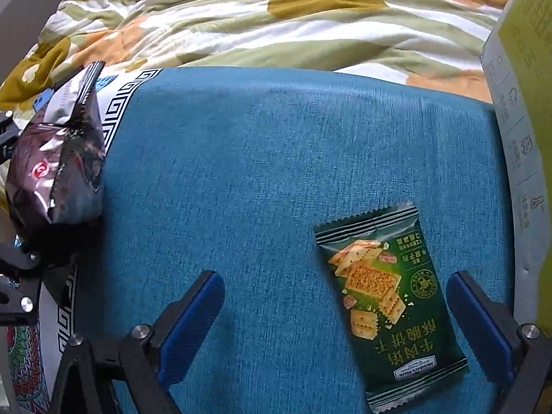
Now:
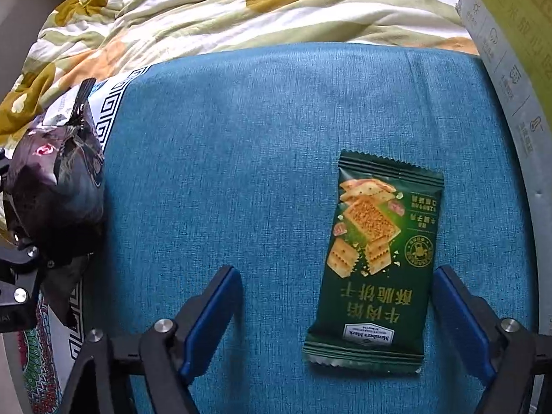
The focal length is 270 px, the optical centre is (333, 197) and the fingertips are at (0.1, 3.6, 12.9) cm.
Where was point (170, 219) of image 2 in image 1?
[166, 244]
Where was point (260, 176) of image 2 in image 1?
[256, 217]
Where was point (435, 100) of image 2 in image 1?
[441, 158]
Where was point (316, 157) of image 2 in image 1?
[313, 207]
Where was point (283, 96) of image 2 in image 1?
[289, 134]
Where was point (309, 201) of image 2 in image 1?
[301, 251]
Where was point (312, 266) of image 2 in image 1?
[298, 313]
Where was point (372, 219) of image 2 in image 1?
[373, 280]
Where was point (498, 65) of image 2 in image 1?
[512, 129]
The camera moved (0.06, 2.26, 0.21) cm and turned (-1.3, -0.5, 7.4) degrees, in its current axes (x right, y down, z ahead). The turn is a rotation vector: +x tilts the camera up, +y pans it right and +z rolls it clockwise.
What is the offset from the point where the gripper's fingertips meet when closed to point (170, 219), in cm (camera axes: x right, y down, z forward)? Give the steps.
Match in image 1: (166, 244)
Lens distortion: too large to triangulate
Estimated depth ≈ 12.4 cm
Right of the camera ≈ -8.6 cm
Down from the camera ≈ 1.2 cm
Offset = (right, down, depth) - fingertips = (-8.6, 1.2, 12.4) - (0.1, 3.6, 12.9) = (-8.7, -2.4, -0.5) cm
Would the fingertips close on that exact spot? no
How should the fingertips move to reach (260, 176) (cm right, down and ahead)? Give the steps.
Match in image 1: (256, 217)
Lens distortion: small
Corrected for the turn = (256, 217) rotated by (1.3, 0.5, -7.4) degrees = (261, 220)
Disparity in y = 220 - 176 = 44 px
Pixels from centre = 220 - 197 = 23 px
Depth = (focal length × move down - pixels from centre × move ahead) / disparity = (270 × 2.26 - 23 × 0.21) / 44 = (610.2 - 4.83) / 44 = 605.37 / 44 = 13.8 cm
Right of the camera ≈ -3.9 cm
Down from the camera ≈ -1.1 cm
Offset = (right, down, depth) - fingertips = (-3.9, -1.1, 13.8) - (0.1, 3.6, 12.9) = (-4.0, -4.7, 0.9) cm
Would the fingertips close on that exact spot? no
